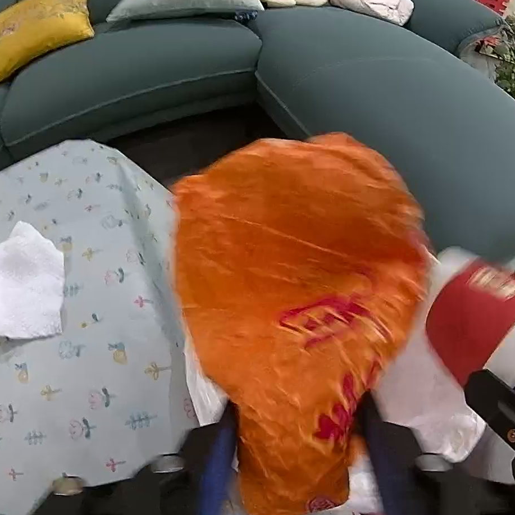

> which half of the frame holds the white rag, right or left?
Left
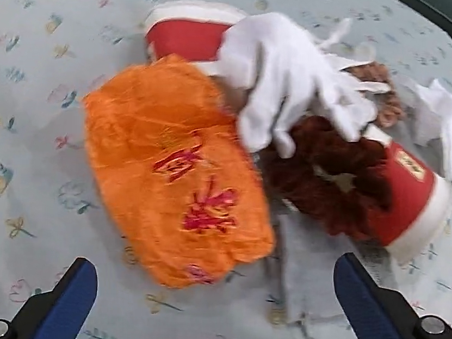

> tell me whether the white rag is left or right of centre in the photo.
Right
